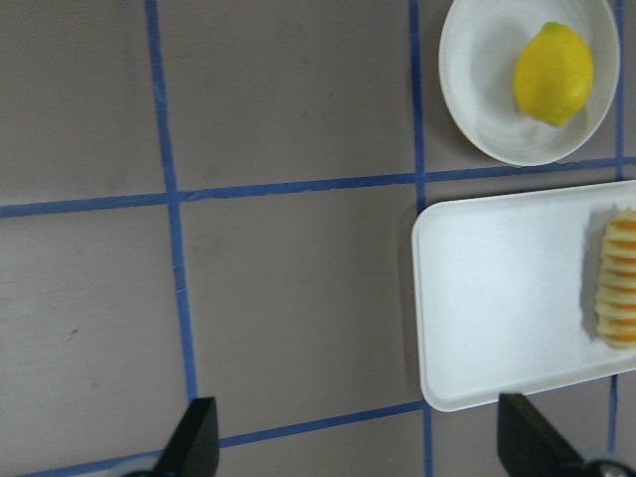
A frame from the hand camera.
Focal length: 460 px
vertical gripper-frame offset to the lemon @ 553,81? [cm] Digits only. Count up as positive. 17
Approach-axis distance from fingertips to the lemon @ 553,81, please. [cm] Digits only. 27
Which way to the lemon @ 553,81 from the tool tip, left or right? right
